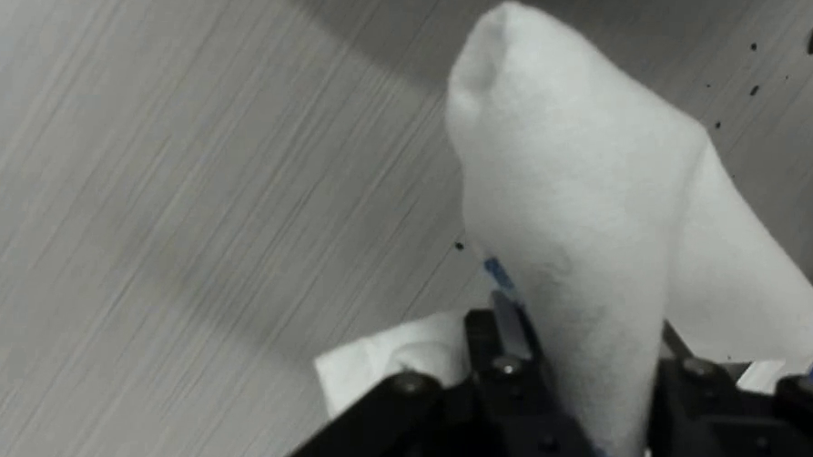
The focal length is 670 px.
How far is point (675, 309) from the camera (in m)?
0.16
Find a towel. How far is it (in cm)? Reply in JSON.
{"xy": [620, 236], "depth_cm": 13.2}
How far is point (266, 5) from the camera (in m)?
0.26
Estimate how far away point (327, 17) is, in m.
0.27
